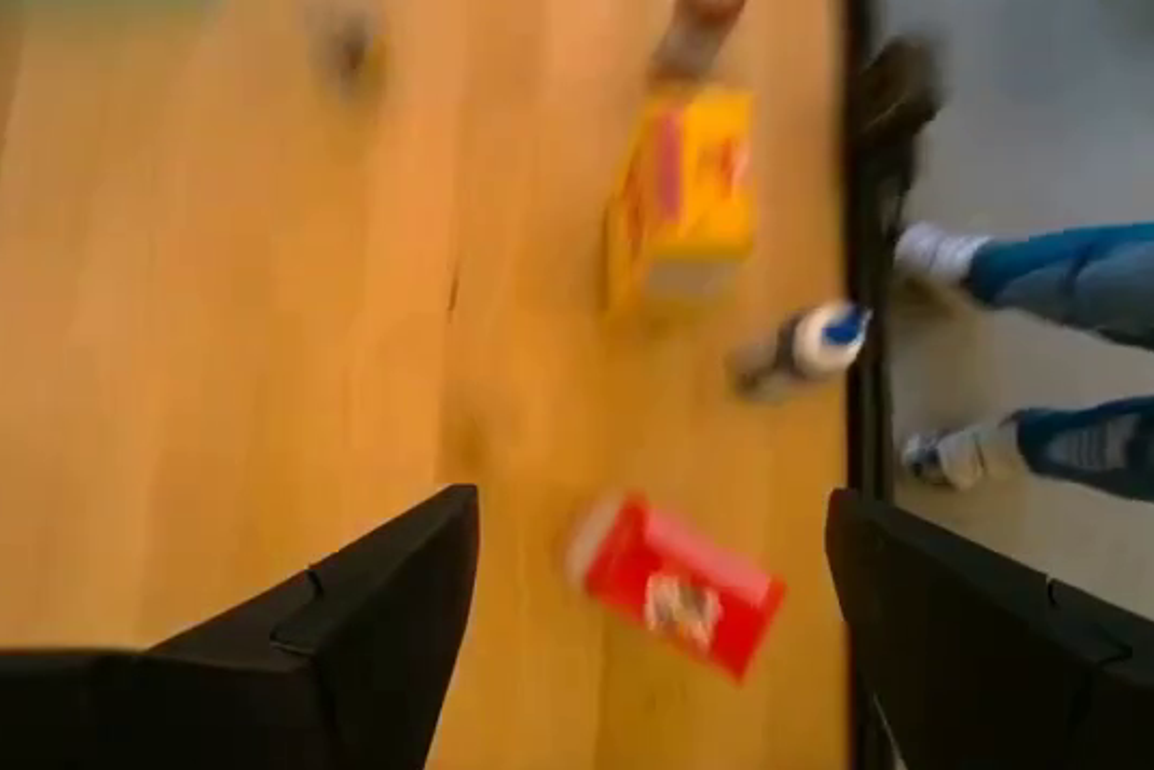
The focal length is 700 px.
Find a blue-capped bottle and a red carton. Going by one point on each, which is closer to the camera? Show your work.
Blue-capped bottle: pixel (812, 348), depth: about 31.6 cm
Red carton: pixel (689, 589), depth: about 26.1 cm
Depths: 26.1 < 31.6
Closer: red carton
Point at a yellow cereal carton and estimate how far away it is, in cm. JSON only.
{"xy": [678, 227], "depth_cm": 28.0}
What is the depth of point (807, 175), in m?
0.434
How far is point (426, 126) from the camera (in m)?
0.400
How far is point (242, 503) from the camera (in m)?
0.358
